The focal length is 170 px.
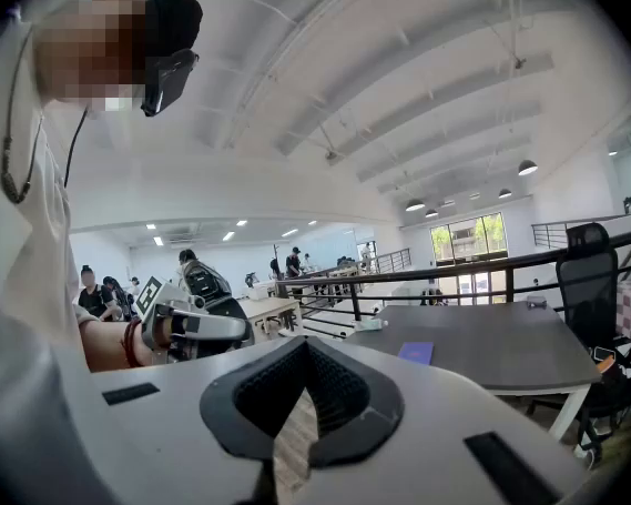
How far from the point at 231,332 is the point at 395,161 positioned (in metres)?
4.115

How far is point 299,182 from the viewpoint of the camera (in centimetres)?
315.3

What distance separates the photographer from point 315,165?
329.8cm

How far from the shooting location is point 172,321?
166 mm

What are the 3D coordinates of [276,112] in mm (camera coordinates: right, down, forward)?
(-521, -1960, 1916)

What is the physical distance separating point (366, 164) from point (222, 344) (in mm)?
4140

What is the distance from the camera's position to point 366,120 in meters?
2.245

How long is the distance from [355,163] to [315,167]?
91.0cm

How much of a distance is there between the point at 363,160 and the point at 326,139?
3.599 ft

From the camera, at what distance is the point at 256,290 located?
2.811 meters

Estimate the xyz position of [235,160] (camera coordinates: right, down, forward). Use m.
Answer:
(-1.367, -1.608, 2.519)

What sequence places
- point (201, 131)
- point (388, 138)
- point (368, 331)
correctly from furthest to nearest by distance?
1. point (388, 138)
2. point (201, 131)
3. point (368, 331)

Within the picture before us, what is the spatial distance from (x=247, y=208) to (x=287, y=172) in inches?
43.26

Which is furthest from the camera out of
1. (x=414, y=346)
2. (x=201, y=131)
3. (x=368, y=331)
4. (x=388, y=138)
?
(x=388, y=138)

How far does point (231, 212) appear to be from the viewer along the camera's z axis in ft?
7.975

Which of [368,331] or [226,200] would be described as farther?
[226,200]

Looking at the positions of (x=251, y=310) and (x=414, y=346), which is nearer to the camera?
(x=414, y=346)

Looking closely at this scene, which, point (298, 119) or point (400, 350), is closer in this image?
point (400, 350)

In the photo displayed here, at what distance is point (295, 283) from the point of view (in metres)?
2.456

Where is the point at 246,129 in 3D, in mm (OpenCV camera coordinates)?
(-998, -1837, 2050)

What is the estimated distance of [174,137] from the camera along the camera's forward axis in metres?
1.728

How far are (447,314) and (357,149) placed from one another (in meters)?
2.998

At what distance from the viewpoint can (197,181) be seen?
2.171 meters
